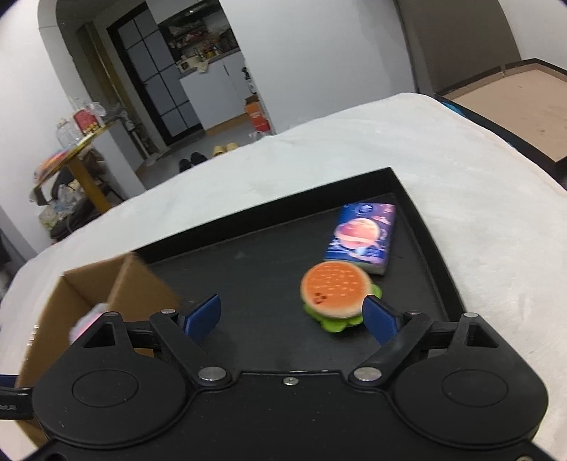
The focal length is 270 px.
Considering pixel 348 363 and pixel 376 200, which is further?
pixel 376 200

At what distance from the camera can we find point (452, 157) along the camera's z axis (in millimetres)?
267

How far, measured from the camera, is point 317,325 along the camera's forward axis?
0.19 meters

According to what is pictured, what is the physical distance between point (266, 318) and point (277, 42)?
127.6 cm

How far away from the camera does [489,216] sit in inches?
7.45

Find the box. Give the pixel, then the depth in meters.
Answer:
[89,287], 0.219 meters

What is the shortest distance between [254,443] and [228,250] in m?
0.25

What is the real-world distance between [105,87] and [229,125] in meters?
1.63

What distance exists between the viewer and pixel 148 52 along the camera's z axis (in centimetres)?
204.8

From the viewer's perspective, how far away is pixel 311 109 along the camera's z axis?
4.156 feet

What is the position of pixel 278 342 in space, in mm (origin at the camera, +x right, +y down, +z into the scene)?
(-8, 82, 188)

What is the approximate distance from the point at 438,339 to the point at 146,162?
3048 mm

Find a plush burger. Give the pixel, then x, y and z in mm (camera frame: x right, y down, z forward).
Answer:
(335, 296), at (31, 42, 169)

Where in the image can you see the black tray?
(425,241)

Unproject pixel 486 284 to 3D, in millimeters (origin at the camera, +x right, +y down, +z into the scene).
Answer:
(144, 38, 151)

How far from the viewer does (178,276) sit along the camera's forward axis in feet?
0.94

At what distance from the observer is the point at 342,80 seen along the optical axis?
1.17 m

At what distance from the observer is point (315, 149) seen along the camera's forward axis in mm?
408

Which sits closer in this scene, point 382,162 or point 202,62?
point 382,162

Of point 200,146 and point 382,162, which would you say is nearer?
point 382,162
